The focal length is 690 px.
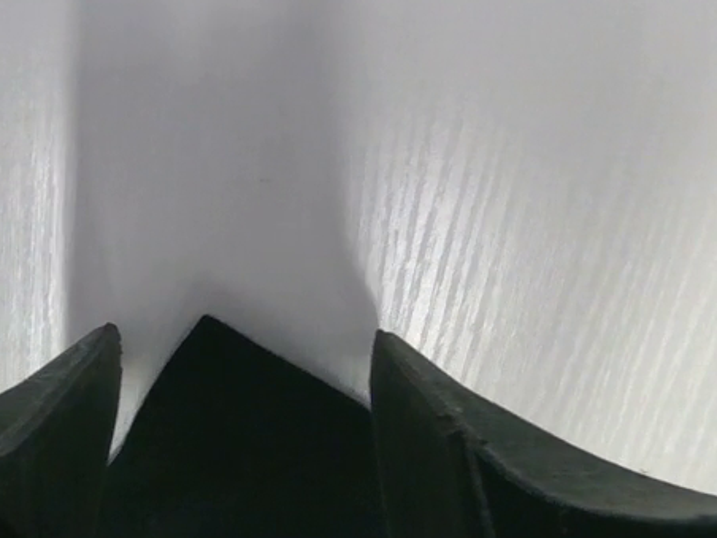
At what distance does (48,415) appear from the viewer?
88 mm

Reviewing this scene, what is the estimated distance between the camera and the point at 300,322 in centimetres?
15.1

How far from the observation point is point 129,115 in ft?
0.43

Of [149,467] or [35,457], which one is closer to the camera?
[35,457]

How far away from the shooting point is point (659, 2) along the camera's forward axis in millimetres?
144

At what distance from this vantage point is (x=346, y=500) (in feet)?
0.53

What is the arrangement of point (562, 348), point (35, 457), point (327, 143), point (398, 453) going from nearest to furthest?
point (35, 457), point (398, 453), point (327, 143), point (562, 348)

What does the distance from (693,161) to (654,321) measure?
0.04 m

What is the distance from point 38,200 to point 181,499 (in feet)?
0.25

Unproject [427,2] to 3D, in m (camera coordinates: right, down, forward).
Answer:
(0.013, -0.052, 0.136)

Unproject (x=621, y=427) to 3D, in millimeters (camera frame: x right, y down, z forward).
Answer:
(61, 37, 172)

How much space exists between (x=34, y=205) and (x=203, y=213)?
0.116 ft

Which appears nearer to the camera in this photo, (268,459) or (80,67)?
(80,67)

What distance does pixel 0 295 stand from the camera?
5.42 inches

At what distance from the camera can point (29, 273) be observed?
0.14 m

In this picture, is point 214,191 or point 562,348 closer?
point 214,191

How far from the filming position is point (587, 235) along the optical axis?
15.6 centimetres

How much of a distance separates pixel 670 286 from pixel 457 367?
50mm

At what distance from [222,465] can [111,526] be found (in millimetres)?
31

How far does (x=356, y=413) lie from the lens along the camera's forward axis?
0.513ft

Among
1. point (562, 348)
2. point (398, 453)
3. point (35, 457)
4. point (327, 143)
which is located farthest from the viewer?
point (562, 348)

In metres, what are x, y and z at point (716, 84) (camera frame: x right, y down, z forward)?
(0.072, -0.037, 0.151)
